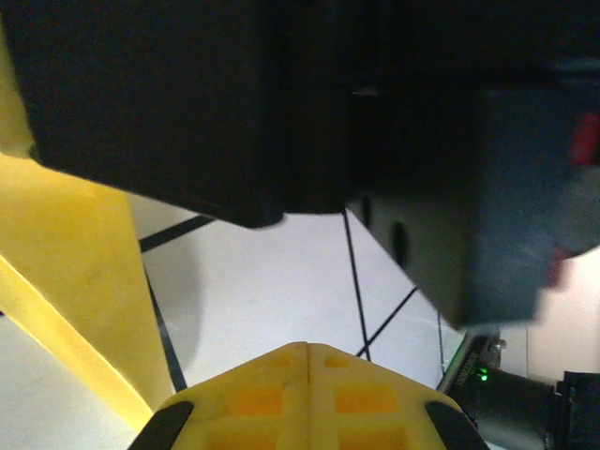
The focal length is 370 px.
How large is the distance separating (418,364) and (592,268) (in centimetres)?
42.1

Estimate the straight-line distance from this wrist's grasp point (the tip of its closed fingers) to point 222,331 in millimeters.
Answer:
41

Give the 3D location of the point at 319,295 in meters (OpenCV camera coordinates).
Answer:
(0.009, 0.030, 0.164)

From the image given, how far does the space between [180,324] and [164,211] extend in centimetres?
3.5

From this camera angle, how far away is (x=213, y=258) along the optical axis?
0.392ft

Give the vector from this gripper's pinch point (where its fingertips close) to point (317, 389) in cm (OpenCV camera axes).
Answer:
(0.2, -0.4, -2.5)

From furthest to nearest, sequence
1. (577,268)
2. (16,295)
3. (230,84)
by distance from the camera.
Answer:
(577,268), (16,295), (230,84)

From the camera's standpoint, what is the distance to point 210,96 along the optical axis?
0.150 ft

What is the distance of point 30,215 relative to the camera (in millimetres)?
78

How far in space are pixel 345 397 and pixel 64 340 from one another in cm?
6.6

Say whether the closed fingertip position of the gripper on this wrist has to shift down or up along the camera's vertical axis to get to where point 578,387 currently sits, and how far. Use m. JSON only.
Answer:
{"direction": "down", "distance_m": 0.092}

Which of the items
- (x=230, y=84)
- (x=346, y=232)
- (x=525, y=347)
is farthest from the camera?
(x=525, y=347)

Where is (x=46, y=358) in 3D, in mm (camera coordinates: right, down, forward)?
(-59, 31, 85)

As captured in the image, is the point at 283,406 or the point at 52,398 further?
the point at 52,398

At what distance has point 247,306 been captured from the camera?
132mm

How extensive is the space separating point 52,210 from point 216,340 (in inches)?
2.53

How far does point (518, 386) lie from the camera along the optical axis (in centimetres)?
30.7

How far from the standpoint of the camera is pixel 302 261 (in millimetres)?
154

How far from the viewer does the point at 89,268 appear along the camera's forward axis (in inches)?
3.44

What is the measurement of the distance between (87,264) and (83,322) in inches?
0.53

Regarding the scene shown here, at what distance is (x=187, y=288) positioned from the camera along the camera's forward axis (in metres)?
0.11

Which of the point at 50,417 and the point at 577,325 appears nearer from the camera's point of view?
the point at 50,417

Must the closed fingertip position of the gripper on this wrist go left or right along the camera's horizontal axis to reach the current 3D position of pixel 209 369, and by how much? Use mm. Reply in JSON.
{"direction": "left", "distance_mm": 31}

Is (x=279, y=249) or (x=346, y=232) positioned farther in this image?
(x=346, y=232)

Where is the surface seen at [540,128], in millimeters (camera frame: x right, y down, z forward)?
(21, -9, 32)

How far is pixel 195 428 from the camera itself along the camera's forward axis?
57 mm

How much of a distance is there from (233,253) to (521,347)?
24.38 inches
